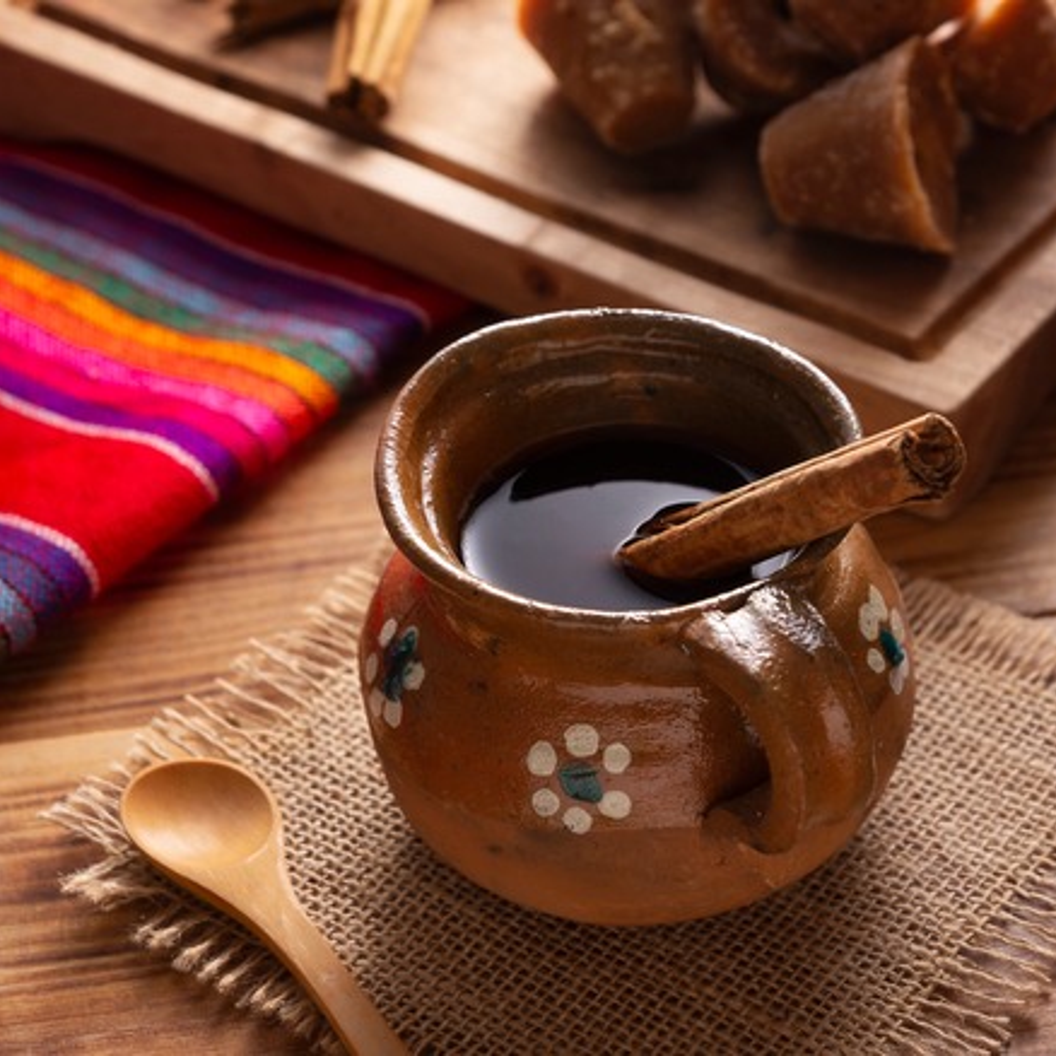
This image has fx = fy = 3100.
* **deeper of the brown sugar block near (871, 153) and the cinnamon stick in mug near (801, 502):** The brown sugar block.
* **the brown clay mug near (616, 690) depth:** 51.8 centimeters.
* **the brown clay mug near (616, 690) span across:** 9.2 centimeters.
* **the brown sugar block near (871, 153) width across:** 4.5 centimeters.
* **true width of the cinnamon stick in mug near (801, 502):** 1.2 centimeters.
